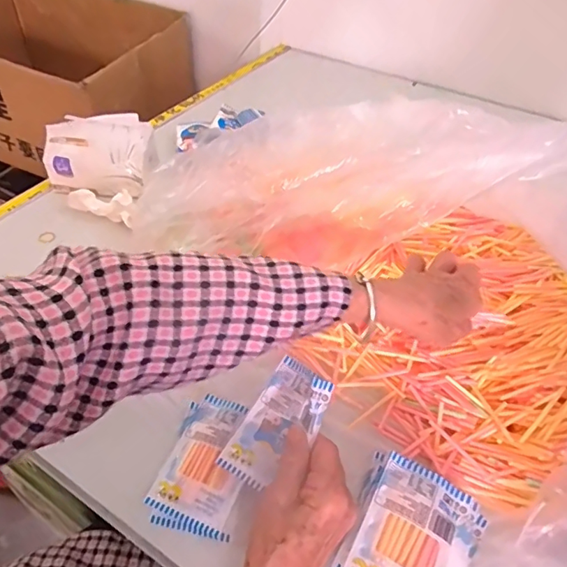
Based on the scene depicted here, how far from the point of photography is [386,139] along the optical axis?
1.488 ft

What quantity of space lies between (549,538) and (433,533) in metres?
0.085

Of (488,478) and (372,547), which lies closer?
(372,547)

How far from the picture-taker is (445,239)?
1.770 feet

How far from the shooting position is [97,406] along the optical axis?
0.300 meters

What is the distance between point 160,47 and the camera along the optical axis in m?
0.956

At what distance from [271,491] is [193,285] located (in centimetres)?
15.5

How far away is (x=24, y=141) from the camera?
3.183 ft

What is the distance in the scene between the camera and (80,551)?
49.7 cm

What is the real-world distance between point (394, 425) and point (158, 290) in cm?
25.2

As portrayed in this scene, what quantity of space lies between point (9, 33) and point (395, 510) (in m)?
1.264

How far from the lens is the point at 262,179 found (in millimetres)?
481

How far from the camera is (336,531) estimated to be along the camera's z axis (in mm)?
329

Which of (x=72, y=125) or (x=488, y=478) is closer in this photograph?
(x=488, y=478)

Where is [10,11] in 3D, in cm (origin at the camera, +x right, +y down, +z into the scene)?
(-61.1, -60.8, 107.5)

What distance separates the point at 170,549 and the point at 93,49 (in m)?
1.111

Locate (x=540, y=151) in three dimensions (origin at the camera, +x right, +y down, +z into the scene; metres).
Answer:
(0.214, -0.110, 0.422)

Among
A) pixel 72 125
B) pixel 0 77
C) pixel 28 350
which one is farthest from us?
pixel 0 77

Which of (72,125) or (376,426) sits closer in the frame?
(376,426)

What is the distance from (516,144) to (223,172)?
263 mm

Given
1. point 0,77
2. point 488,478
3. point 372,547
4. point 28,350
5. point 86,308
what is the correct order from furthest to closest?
1. point 0,77
2. point 488,478
3. point 372,547
4. point 86,308
5. point 28,350

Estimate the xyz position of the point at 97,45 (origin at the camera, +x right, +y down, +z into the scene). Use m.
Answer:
(-0.431, -0.549, 1.121)

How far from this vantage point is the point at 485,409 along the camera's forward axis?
1.423 feet
